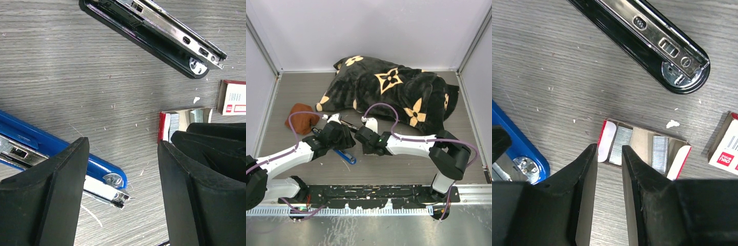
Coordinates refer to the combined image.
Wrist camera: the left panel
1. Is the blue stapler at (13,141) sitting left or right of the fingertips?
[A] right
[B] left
B
